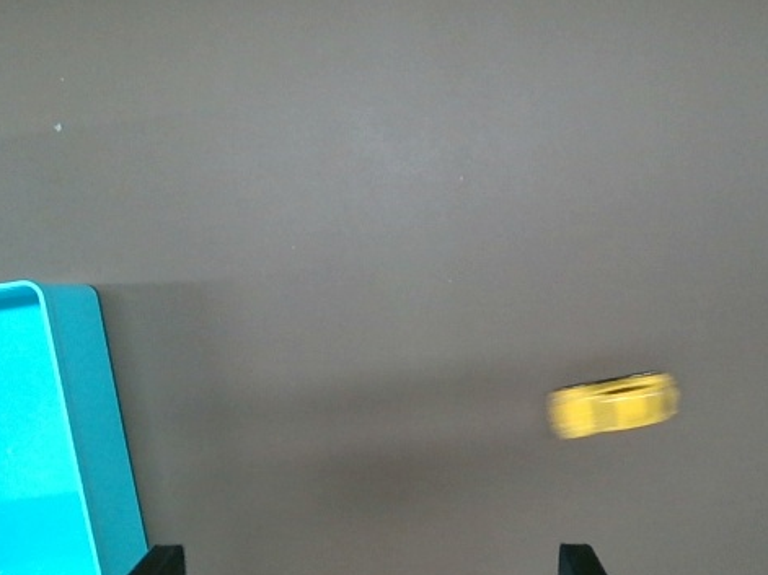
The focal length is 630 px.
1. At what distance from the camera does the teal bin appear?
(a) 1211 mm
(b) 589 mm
b
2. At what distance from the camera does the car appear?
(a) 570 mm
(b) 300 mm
a
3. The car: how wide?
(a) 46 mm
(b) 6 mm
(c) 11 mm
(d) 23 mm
a
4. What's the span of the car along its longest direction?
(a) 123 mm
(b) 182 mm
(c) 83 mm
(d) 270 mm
a
